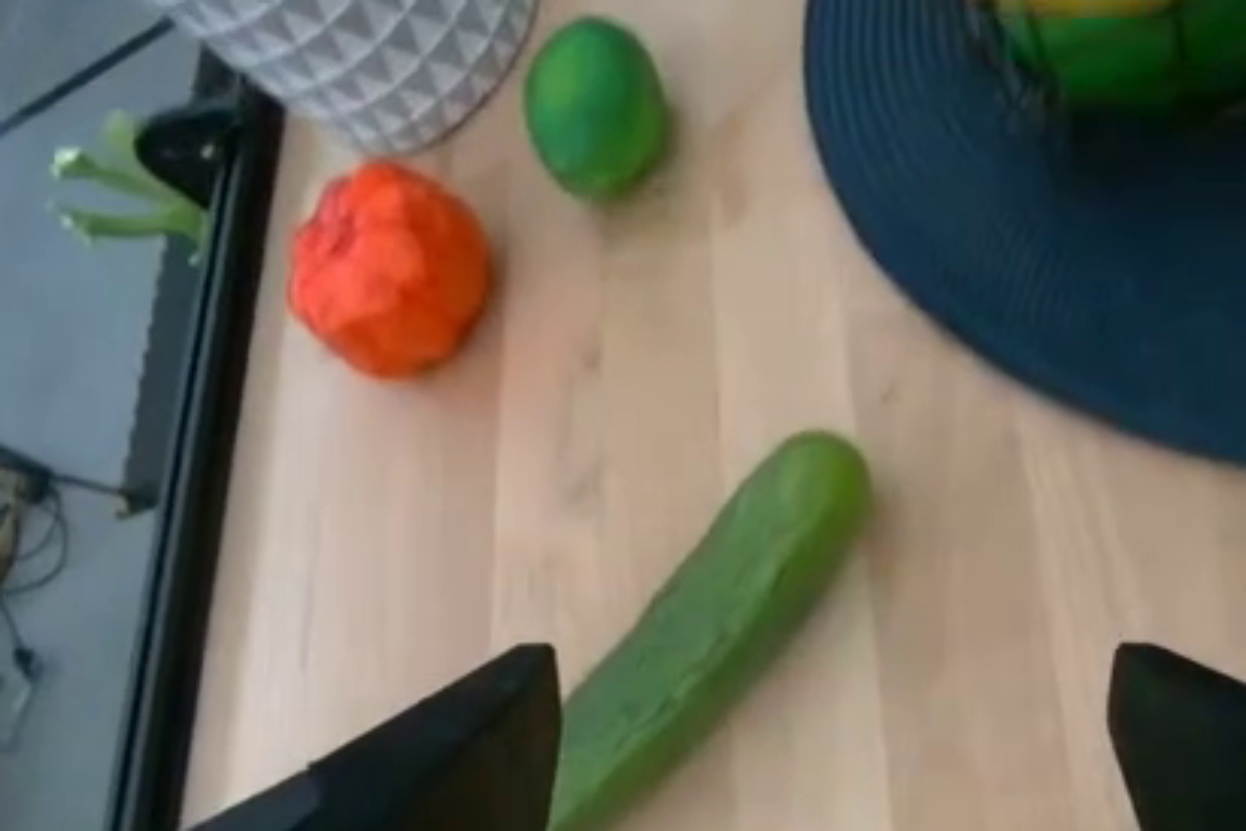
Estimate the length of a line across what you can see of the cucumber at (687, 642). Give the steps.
True size ≈ 3.5 cm
Opposite edges: (646, 609), (744, 689)
Size in the image = √((744 - 646)² + (689 - 609)²) = 127 px
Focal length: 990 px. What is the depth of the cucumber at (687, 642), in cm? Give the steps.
Distance = focal length × true size / size in the image = 990 × 3.5 / 127 = 27.3 cm
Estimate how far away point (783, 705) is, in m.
0.28
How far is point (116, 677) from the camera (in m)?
1.88
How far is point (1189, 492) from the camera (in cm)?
24.7
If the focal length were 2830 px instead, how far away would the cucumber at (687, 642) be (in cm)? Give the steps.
Distance = focal length × true size / size in the image = 2830 × 3.5 / 127 = 78.0 cm
